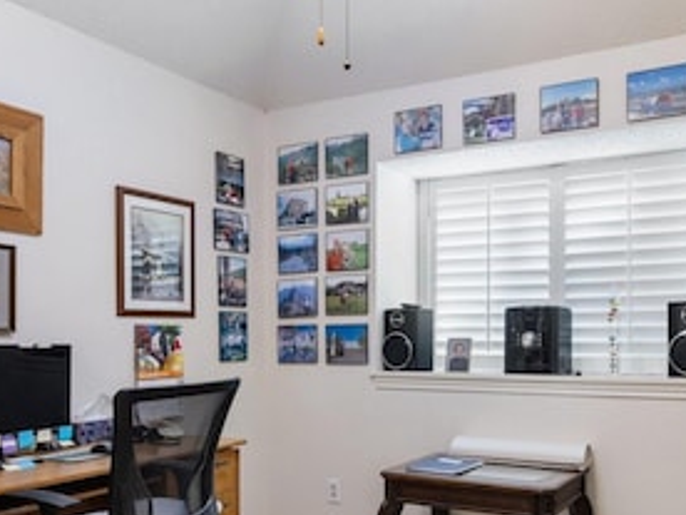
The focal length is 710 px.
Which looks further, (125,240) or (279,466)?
(279,466)

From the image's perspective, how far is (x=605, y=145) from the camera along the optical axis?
3424mm

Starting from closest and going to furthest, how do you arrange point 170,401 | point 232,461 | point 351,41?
point 170,401 → point 232,461 → point 351,41

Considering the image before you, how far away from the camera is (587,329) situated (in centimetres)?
359

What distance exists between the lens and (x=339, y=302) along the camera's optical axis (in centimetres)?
398

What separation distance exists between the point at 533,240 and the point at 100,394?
2.31 m

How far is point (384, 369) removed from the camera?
3835 mm

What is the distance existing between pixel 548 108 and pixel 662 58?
1.78 feet

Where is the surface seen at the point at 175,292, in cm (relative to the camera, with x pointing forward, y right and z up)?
(370, -84, -19)

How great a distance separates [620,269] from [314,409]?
1.84 m

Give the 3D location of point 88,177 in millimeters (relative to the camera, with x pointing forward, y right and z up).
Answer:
(3359, -1127, 338)

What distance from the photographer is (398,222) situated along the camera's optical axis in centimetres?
403

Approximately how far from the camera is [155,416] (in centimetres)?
216

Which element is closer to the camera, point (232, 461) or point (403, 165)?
point (232, 461)

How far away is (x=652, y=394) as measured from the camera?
3.03 meters

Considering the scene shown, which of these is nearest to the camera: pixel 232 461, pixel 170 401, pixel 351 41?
pixel 170 401

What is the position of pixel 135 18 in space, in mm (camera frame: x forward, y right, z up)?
(3446, -920, 1061)

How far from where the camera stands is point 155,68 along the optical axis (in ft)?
12.2

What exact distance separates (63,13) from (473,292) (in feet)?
7.84

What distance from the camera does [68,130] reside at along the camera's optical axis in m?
3.30

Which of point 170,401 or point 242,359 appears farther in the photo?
point 242,359

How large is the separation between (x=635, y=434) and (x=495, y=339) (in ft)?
3.25

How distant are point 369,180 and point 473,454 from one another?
5.17 ft
